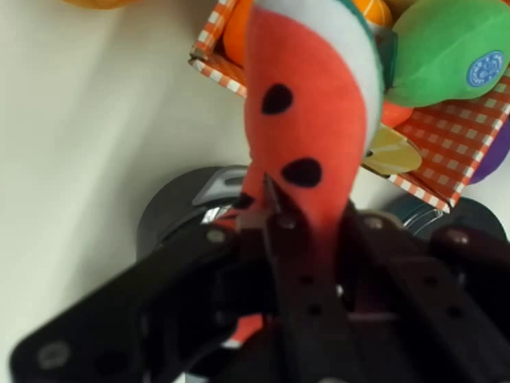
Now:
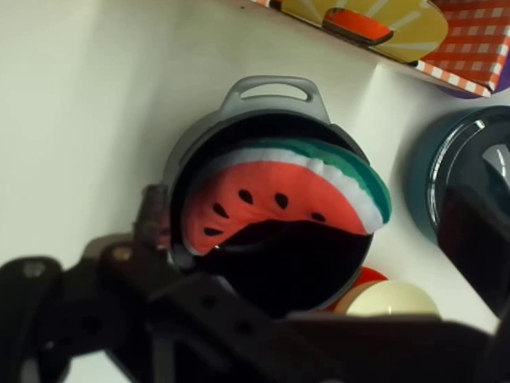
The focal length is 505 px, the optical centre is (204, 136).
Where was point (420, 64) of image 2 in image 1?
[392, 177]
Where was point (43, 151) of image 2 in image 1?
[28, 181]
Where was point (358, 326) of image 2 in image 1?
on the gripper
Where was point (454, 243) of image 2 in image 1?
on the gripper
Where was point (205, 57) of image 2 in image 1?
[197, 113]
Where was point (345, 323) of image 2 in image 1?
on the gripper
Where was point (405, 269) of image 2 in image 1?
hidden
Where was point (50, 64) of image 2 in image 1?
[47, 100]
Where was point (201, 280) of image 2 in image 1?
on the gripper
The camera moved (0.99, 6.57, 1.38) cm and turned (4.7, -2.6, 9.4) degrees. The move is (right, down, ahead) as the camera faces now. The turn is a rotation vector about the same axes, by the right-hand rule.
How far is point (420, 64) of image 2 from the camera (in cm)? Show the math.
In image 1: (392, 177)
Lens distortion: small
Corrected for the turn = (392, 177) rotated by (-4.7, 2.6, -9.4) degrees = (428, 186)
Shift in y = 186 - 64 = 122 px
Pixels from centre = 186 - 136 = 50 px
Depth = (focal length * move down - pixels from centre * move ahead) / shift = (505 * 6.57 - 50 * 1.38) / 122 = (3317.85 - 69) / 122 = 3248.85 / 122 = 26.6 cm
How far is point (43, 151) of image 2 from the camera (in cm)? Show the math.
In image 1: (28, 181)
Lens distortion: small
Corrected for the turn = (28, 181) rotated by (-4.7, 2.6, -9.4) degrees = (64, 248)
Shift in y = 248 - 151 = 97 px
Pixels from centre = 248 - 136 = 112 px
Depth = (focal length * move down - pixels from centre * move ahead) / shift = (505 * 6.57 - 112 * 1.38) / 97 = (3317.85 - 154.56) / 97 = 3163.29 / 97 = 32.6 cm
